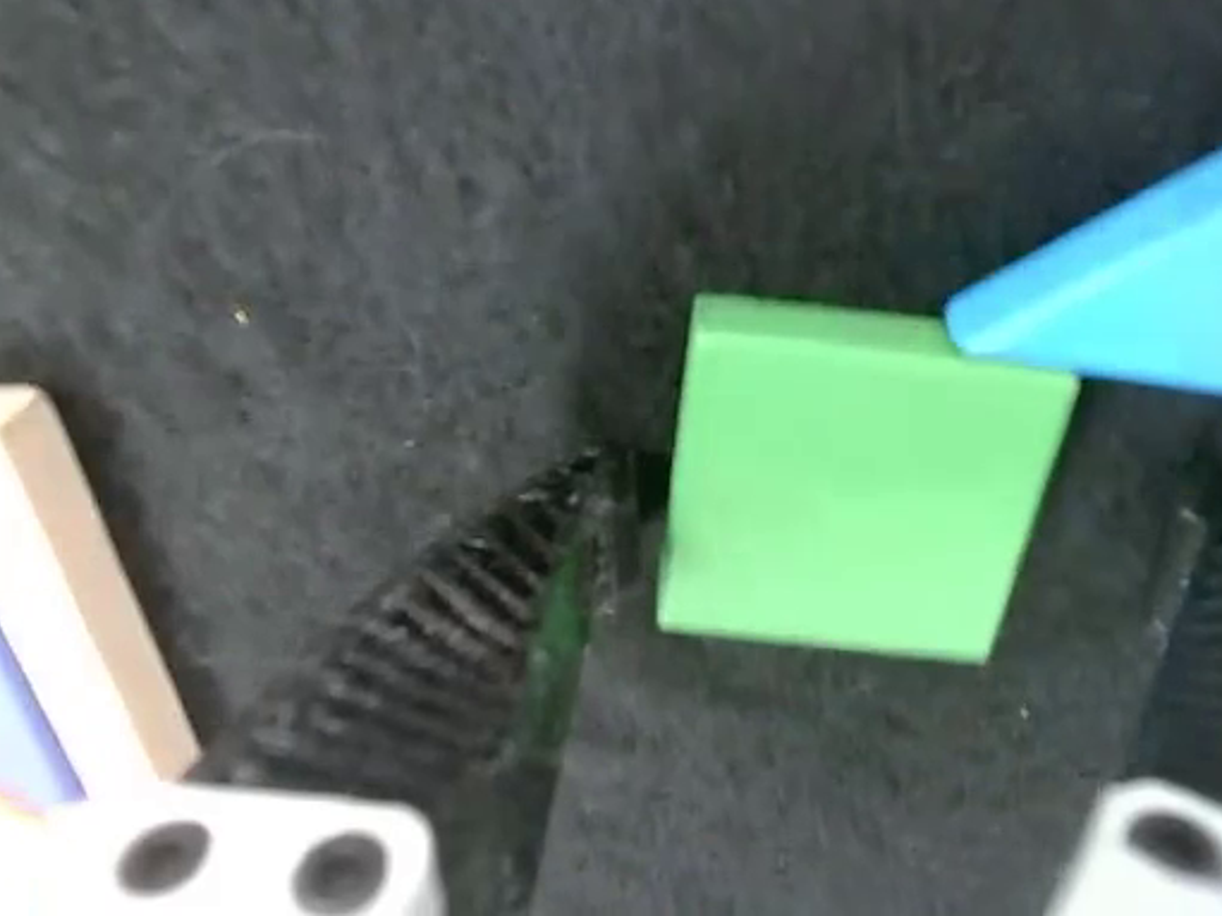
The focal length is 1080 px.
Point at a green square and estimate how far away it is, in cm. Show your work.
Pixel: (864, 467)
Edge pixels: (674, 460), (1038, 502)
Size in the image = sqrt((1038 - 674)^2 + (502 - 460)^2) = 366 px
Physical size: about 3.5 cm
Distance from the camera = focal length * physical size / size in the image = 1080 * 3.5 / 366 = 10.3 cm
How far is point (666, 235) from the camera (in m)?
0.10
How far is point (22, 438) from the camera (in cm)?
11.1
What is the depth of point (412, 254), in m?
0.11
